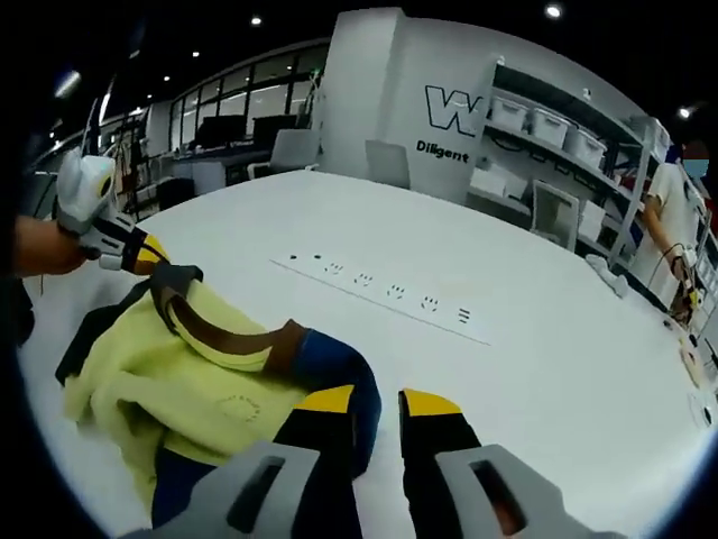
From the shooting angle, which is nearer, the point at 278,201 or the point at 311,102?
the point at 278,201

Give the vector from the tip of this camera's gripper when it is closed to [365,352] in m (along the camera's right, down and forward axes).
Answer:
(-0.018, 0.006, 0.071)

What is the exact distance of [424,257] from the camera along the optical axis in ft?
1.19

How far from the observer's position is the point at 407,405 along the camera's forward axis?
83 millimetres

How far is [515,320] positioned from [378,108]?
2271 mm

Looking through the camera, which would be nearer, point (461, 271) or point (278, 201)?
point (461, 271)

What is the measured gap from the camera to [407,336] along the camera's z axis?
0.22 m

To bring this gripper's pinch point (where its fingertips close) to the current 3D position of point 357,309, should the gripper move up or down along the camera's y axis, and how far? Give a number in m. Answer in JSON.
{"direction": "up", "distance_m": 0.026}

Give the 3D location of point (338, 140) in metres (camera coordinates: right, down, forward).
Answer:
(-0.343, -1.403, 2.060)

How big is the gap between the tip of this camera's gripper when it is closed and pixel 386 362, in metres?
0.07

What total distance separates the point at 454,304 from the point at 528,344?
10.6 cm

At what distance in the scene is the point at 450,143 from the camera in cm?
194.9

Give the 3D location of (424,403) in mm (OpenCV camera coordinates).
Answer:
(20, 48, 83)

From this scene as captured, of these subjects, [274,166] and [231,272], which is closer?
[231,272]

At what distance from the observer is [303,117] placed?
189.7 centimetres

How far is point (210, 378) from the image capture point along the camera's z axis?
0.14 m

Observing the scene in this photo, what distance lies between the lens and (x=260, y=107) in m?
2.79

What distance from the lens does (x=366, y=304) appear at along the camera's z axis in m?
0.25

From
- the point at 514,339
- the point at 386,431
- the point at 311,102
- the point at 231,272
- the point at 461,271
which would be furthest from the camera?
the point at 311,102

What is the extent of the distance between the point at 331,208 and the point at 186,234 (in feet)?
1.02

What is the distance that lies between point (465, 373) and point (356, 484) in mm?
133

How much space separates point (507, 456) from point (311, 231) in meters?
0.39

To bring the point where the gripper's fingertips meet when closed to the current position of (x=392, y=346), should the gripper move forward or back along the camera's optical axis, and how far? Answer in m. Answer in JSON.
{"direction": "forward", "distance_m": 0.081}

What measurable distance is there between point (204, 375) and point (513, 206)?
1906 millimetres

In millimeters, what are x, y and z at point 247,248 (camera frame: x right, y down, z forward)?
(-183, -47, 311)

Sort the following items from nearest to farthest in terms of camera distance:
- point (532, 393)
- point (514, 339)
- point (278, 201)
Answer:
point (532, 393) → point (514, 339) → point (278, 201)

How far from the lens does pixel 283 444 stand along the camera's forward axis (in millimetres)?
58
